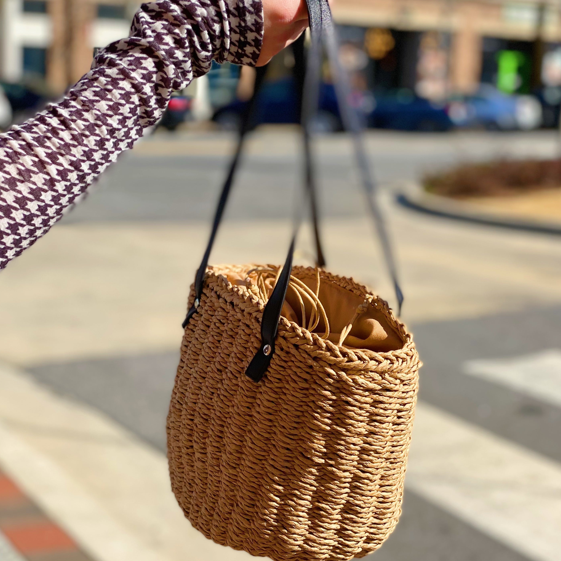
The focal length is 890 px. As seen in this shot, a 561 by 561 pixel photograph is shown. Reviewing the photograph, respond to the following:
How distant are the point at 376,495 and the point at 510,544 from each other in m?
2.30

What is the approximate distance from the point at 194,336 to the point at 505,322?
18.0 feet

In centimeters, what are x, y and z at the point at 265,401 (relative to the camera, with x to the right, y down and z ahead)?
(-2, 19, 139)

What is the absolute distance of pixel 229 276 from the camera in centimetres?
169

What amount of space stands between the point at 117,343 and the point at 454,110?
2429 cm

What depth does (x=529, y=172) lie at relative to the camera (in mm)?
13760

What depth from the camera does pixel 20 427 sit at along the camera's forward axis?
442 centimetres

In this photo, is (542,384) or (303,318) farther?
(542,384)

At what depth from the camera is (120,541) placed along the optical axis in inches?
132

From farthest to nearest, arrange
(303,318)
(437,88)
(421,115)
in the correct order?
(437,88), (421,115), (303,318)

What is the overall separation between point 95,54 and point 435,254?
8.22 metres

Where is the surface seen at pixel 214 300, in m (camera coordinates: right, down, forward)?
(-0.11, 0.03, 1.53)

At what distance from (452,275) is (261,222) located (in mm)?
3491

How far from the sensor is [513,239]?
411 inches

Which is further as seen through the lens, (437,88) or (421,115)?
(437,88)

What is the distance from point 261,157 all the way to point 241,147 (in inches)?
704

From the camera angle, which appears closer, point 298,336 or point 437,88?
point 298,336

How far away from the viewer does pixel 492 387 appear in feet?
17.4

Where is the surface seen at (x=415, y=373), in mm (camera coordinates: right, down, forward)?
(214, 147, 1409)

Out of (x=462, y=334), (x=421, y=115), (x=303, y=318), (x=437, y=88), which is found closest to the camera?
(x=303, y=318)

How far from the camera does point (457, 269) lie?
28.1 feet

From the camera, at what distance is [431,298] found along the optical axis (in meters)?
7.38

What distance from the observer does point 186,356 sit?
1585mm
